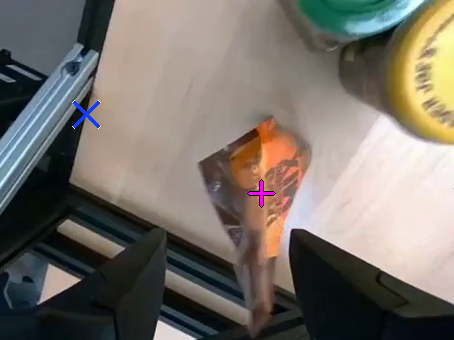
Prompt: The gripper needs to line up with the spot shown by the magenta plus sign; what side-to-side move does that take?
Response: 1.4 centimetres right.

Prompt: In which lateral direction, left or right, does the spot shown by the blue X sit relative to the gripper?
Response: Left.

